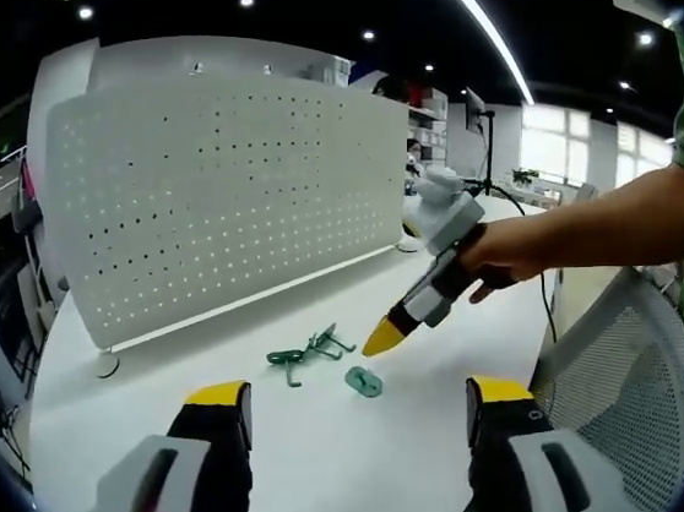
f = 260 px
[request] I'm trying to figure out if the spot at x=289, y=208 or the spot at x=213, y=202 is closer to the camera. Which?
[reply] the spot at x=213, y=202
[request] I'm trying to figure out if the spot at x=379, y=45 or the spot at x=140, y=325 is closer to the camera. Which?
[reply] the spot at x=140, y=325
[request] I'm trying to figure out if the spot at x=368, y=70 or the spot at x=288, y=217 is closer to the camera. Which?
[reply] the spot at x=288, y=217
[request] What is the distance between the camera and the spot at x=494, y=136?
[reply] about 4.550 m
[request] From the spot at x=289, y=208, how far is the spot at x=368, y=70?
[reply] about 4.165 m
